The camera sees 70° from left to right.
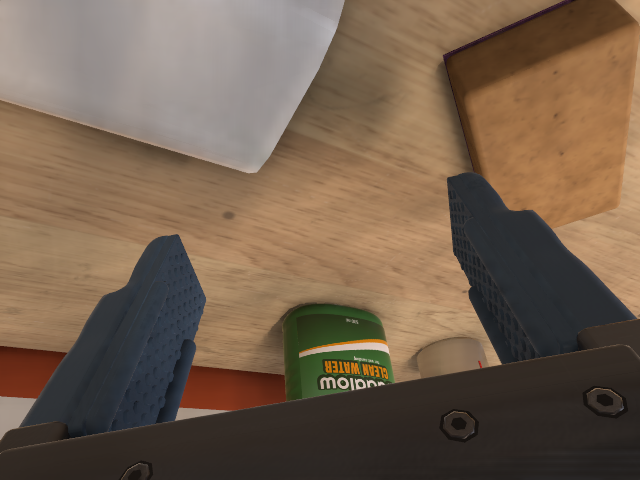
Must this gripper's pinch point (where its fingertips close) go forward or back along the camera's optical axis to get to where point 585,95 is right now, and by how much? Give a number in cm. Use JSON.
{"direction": "forward", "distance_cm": 2.4}

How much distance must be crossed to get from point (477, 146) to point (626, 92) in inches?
2.26

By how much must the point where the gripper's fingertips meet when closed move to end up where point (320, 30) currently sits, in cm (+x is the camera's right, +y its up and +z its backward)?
(0.1, 7.1, -0.2)

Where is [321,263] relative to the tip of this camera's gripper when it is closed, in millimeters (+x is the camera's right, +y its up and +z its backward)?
(2, -15, -149)

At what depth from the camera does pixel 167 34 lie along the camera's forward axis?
148 millimetres

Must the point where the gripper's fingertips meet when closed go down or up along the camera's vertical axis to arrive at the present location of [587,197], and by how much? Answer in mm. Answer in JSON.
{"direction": "up", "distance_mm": 22}

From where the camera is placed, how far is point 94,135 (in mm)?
205

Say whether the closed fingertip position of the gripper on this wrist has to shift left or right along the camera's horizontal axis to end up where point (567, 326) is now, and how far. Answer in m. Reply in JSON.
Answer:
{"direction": "right", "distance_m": 0.044}

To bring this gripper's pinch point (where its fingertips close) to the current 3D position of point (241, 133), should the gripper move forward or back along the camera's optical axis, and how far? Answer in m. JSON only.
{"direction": "forward", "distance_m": 0.028}

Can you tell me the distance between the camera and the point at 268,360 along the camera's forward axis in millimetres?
415

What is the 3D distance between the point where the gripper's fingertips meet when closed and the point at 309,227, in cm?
11.8

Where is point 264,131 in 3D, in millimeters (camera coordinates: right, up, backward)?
(-22, 43, -182)

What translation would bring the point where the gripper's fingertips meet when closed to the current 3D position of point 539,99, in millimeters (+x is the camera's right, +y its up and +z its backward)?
(85, 55, -23)

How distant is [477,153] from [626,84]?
58mm

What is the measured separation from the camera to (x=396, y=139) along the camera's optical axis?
225mm

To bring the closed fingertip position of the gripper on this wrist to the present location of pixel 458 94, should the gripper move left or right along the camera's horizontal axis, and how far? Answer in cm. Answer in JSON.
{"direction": "right", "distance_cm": 5.6}

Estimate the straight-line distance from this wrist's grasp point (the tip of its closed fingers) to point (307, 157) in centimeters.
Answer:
8.6

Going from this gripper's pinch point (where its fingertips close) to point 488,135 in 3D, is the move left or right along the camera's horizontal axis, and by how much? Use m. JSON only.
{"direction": "right", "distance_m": 0.070}

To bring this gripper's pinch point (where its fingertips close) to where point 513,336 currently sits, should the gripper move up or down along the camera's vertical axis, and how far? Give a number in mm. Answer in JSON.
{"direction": "down", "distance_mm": 21}

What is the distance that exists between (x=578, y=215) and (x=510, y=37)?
10.7 cm
